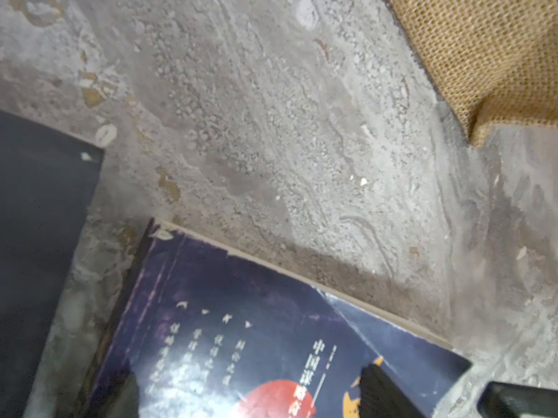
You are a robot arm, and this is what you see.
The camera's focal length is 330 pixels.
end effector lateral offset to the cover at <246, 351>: Left by 0.1 cm
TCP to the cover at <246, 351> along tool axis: 1.1 cm
